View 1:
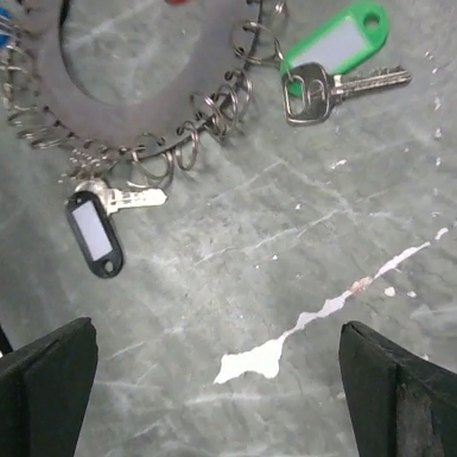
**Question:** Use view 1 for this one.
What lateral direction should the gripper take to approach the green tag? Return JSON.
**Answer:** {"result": "right"}

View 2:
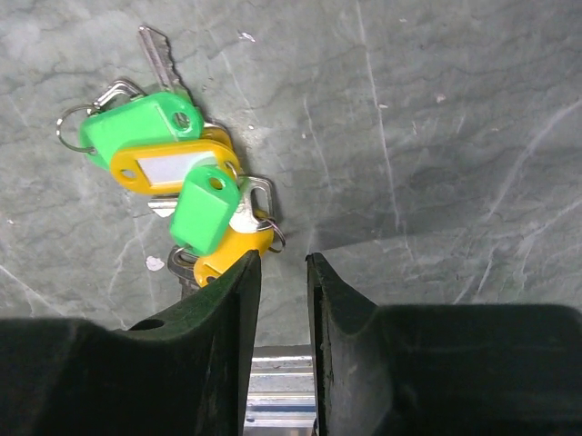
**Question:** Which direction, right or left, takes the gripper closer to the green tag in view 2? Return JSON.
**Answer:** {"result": "left"}

